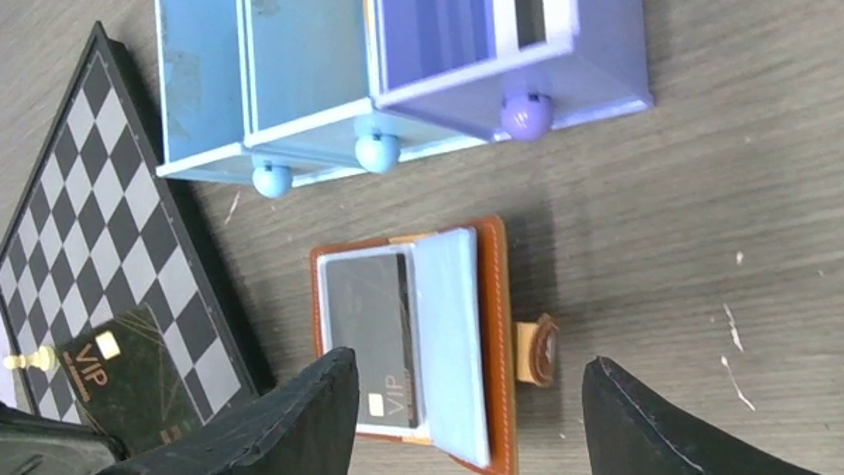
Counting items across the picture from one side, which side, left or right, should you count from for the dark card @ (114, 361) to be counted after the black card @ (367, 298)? Right
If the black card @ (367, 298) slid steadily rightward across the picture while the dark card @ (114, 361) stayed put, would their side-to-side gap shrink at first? No
